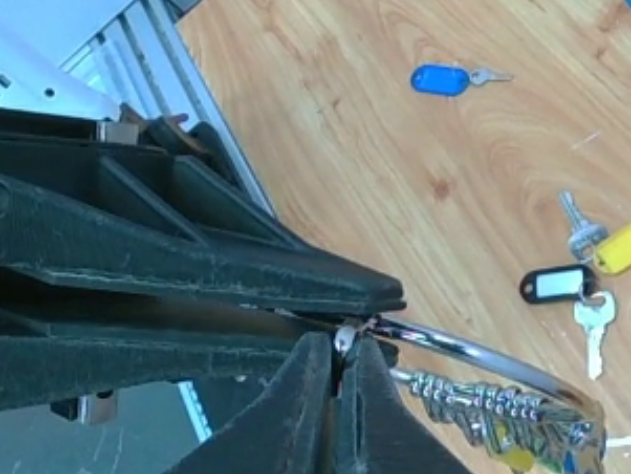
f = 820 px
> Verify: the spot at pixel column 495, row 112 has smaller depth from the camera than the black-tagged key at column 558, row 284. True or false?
false
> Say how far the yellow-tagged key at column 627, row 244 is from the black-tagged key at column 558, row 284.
0.048 m
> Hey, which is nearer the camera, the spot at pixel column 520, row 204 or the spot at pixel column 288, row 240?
the spot at pixel column 288, row 240
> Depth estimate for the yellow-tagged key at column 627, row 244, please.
0.481 m
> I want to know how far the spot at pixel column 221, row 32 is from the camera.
0.766 m
